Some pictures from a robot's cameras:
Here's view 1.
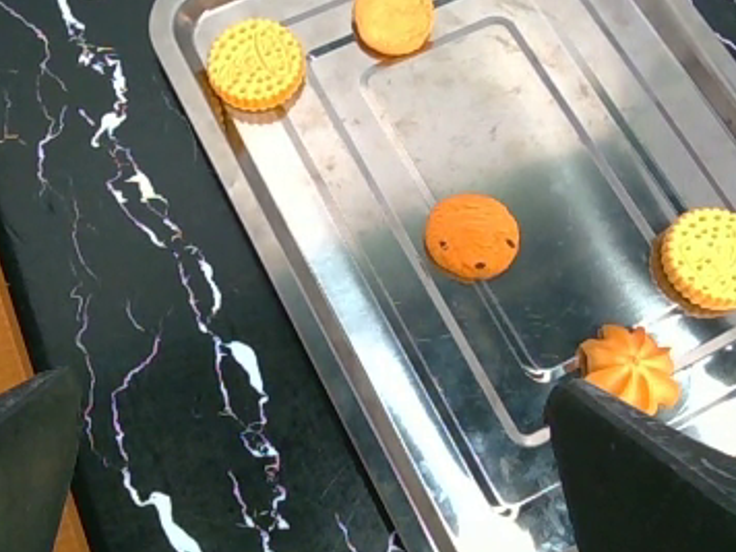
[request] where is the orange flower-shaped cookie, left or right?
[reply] Right
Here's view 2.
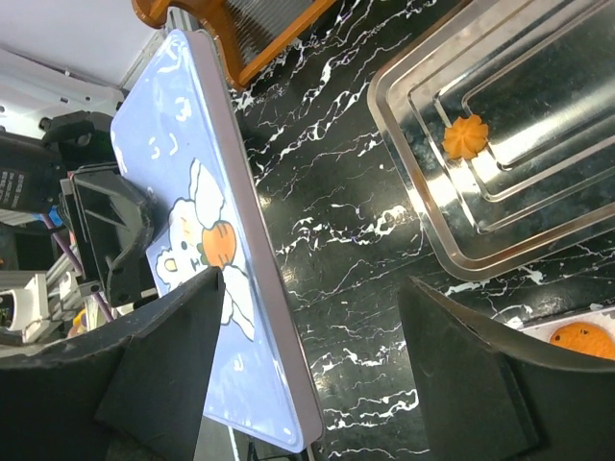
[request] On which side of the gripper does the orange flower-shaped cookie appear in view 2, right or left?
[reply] Right
